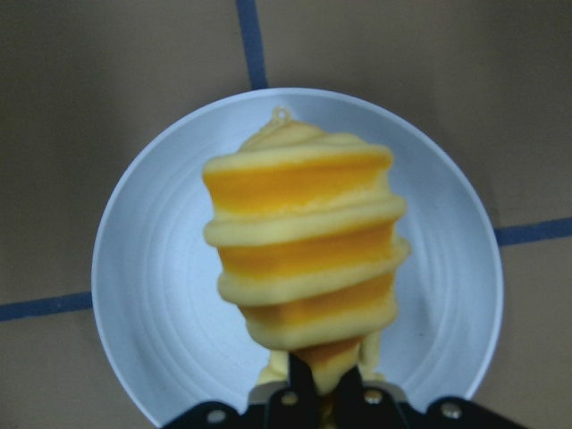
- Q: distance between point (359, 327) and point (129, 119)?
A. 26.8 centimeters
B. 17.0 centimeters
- B
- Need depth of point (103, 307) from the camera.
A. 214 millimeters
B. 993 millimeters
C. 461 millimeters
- A
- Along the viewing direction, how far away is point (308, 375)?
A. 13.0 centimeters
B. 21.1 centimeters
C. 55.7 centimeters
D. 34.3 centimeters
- A
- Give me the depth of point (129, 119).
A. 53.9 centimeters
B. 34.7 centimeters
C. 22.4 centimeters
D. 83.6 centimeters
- C
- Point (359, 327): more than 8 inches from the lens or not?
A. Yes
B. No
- B
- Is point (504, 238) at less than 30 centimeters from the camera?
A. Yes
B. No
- A
